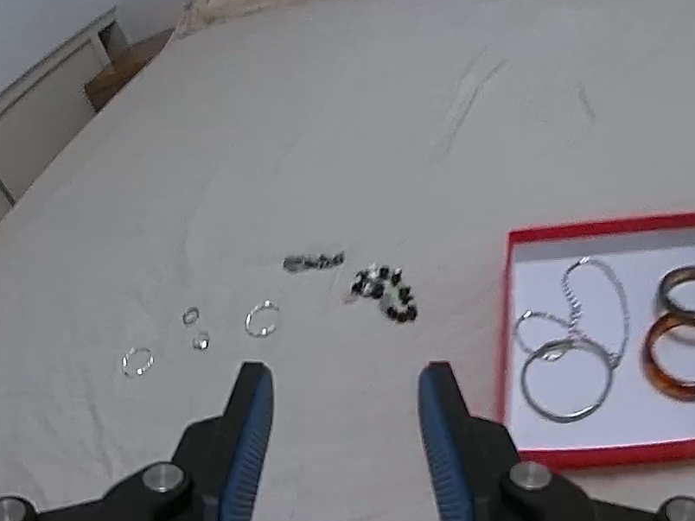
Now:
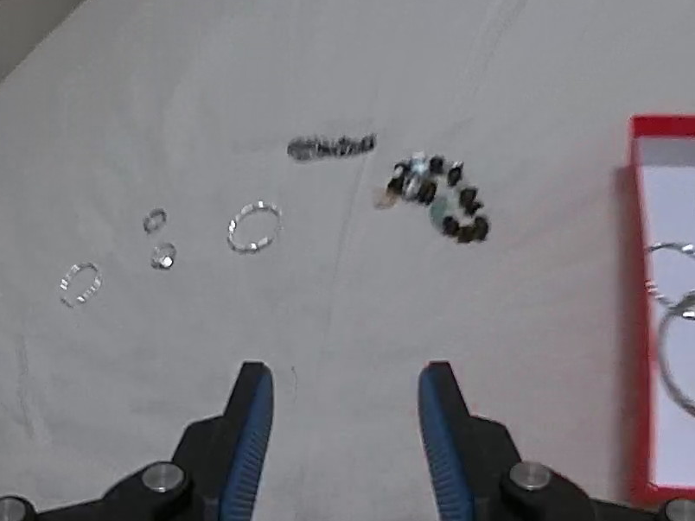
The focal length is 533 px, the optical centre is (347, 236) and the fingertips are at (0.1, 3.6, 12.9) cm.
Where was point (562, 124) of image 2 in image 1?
[471, 236]
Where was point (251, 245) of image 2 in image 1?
[262, 332]
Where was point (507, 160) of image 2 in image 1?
[433, 265]
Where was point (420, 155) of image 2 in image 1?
[373, 266]
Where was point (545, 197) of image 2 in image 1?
[454, 289]
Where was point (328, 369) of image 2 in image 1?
[316, 407]
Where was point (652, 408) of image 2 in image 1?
[511, 417]
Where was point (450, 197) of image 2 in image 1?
[392, 293]
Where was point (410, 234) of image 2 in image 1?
[366, 320]
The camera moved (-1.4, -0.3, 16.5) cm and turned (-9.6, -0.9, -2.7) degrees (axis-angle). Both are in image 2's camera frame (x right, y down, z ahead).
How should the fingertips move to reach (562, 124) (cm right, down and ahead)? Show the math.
In image 1: (471, 236)
Lens distortion: too large to triangulate
Depth by eye ≈ 32.8 cm
Right of the camera ≈ 14.3 cm
Down from the camera ≈ -7.4 cm
From the fingertips = (right, down, depth) − fingertips = (14.3, -7.4, 32.8) − (0.1, 3.6, 12.9) = (14.2, -11.0, 19.9) cm
If I closed now, would that point be between the fingertips? no
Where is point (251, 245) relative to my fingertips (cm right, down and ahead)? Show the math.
In image 1: (262, 332)
Lens distortion: too large to triangulate
Depth by eye ≈ 33.4 cm
Right of the camera = (x − centre x) × depth / focal length = (251 − 347) × 33.4 / 533 = -6.0 cm
Down from the camera = (y − centre y) × depth / focal length = (245 − 236) × 33.4 / 533 = 0.6 cm
From the fingertips = (right, down, depth) − fingertips = (-6.0, 0.6, 33.4) − (0.1, 3.6, 12.9) = (-6.1, -3.0, 20.5) cm
If I closed now, would that point be between the fingertips? no
